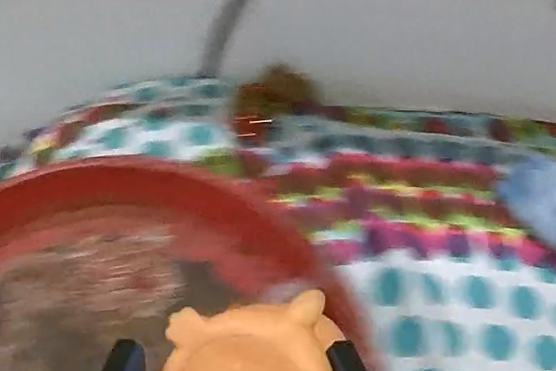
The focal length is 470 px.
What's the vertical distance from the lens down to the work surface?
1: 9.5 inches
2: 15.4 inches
1
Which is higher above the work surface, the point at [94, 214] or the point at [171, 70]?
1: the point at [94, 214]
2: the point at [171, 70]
2
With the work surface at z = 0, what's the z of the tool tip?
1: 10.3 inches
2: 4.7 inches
2
